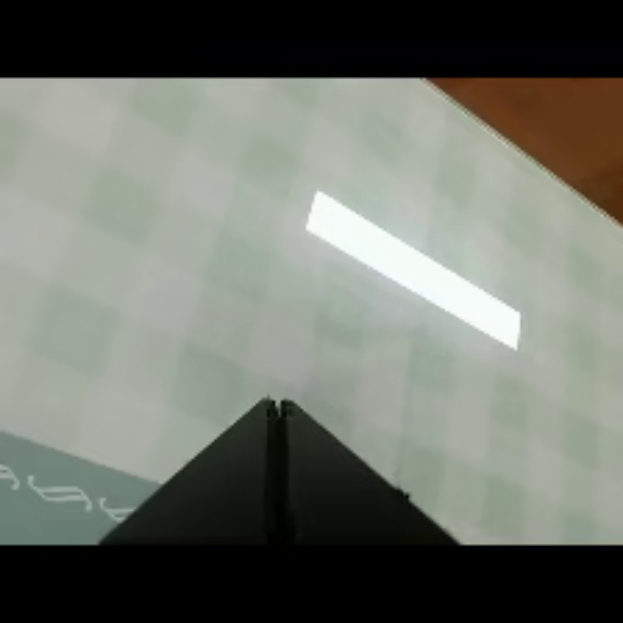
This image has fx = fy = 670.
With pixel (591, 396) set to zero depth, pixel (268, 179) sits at -0.11m.
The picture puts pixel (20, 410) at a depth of 0.31m.
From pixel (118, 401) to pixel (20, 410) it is 0.05m.
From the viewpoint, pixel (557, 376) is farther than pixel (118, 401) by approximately 0.19m.
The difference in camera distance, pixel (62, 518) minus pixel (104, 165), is -0.06m.
